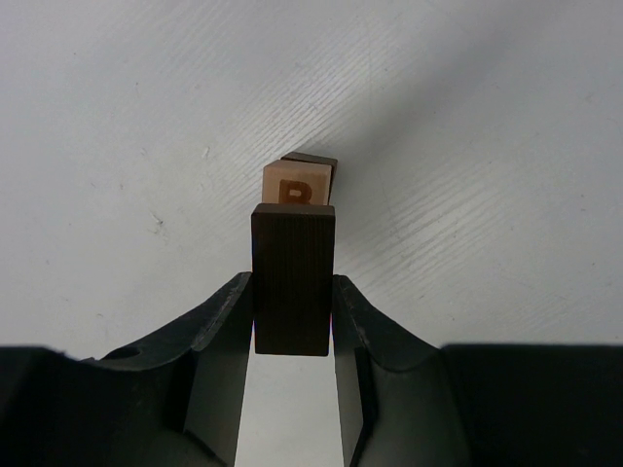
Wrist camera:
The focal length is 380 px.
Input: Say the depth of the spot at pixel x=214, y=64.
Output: 9 in
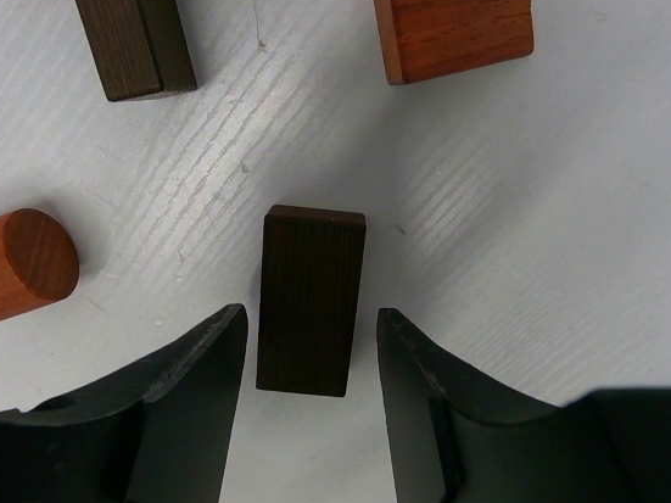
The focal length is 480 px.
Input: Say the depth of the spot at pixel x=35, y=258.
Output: 5 in
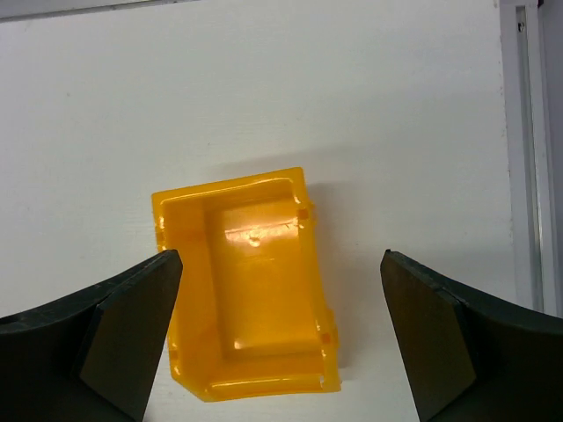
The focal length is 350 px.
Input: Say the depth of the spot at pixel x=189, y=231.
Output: 12 in
